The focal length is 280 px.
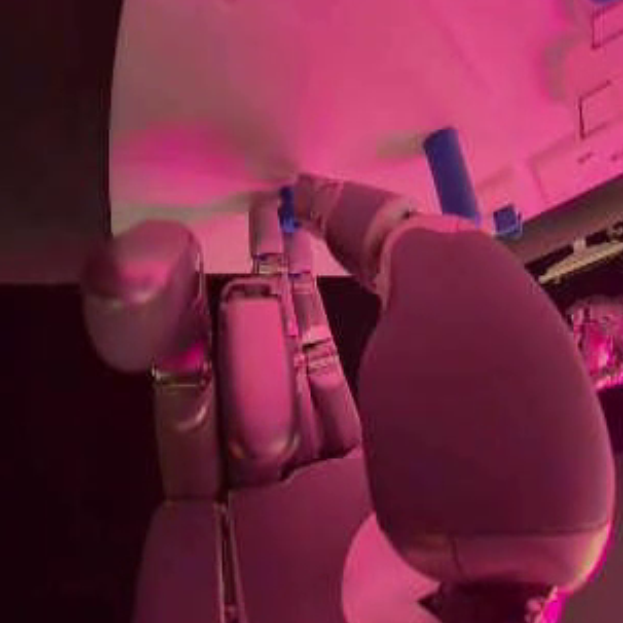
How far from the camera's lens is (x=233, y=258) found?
0.218 metres

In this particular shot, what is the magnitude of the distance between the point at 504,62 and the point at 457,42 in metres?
0.029

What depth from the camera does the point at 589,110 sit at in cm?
7.9

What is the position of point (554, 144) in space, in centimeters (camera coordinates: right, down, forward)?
(16.6, -9.5, 13.3)

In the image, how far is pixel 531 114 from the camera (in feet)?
0.360

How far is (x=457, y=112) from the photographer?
0.368 ft

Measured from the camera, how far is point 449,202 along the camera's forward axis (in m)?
0.114

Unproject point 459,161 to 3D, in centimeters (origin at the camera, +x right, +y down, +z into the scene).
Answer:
(7.0, -5.9, 11.5)

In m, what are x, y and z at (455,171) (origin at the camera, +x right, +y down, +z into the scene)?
(0.067, -0.054, 0.114)

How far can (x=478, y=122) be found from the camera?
0.119m

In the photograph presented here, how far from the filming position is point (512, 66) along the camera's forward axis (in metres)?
0.083

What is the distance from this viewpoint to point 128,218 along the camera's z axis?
0.460 ft

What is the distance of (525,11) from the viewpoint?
59 millimetres
